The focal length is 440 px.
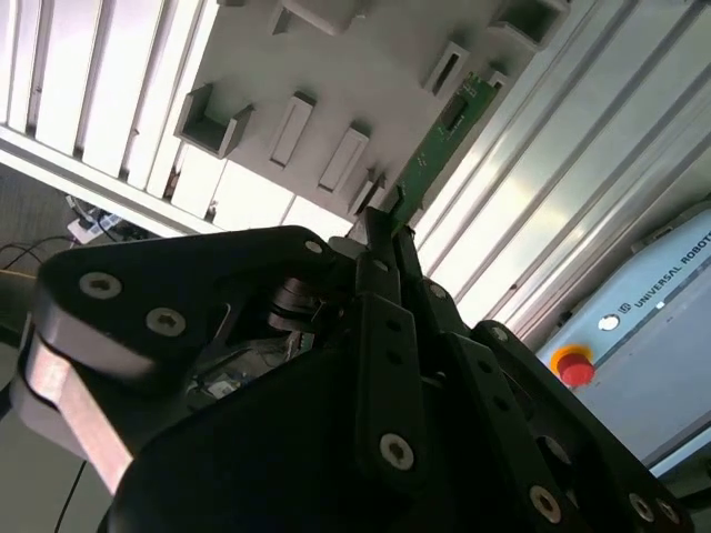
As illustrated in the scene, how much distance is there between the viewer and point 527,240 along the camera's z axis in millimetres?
387

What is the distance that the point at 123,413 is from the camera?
66mm

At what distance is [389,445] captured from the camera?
0.214 feet

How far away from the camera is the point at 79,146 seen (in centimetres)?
37.1

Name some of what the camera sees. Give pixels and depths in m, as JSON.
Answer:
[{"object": "grey holder plate", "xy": [367, 66], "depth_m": 0.315}]

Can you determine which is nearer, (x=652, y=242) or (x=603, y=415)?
(x=652, y=242)

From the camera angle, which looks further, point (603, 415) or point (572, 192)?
point (603, 415)

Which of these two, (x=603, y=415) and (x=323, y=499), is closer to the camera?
(x=323, y=499)

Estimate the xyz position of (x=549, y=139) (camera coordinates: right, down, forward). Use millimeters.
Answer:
(152, -96, 340)

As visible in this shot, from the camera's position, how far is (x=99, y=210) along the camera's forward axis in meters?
1.310

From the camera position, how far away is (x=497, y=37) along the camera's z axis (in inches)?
11.85

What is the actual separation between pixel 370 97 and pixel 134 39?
0.179 m

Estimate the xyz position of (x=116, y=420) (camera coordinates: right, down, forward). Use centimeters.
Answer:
(-3.5, 2.3, 6.5)

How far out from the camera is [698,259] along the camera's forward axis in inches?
13.47

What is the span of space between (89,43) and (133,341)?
0.352m

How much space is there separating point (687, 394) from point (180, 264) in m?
0.513

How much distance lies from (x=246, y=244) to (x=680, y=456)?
0.568 meters

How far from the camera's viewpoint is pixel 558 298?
16.49 inches
